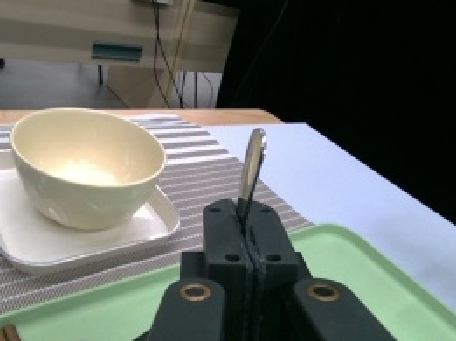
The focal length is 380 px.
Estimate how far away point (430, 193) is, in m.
1.117
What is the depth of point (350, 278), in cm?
36.1
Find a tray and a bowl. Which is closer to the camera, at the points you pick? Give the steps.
Tray: at (44, 247), depth ≈ 28.8 cm
Bowl: at (89, 160), depth ≈ 35.2 cm
Compare the depths: 28.8 < 35.2
Closer: tray
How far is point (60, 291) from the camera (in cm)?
26.2
